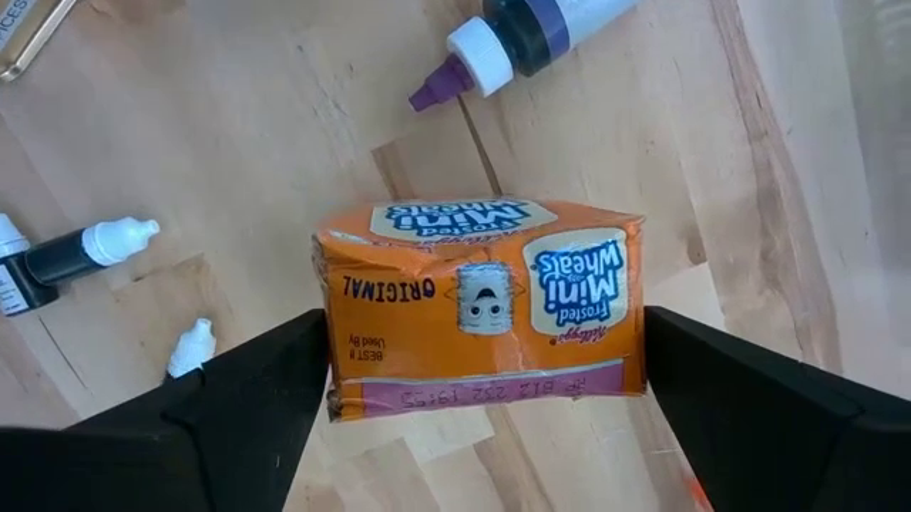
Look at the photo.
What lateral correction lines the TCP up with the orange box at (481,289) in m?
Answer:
left 0.005
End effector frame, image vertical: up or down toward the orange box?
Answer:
up
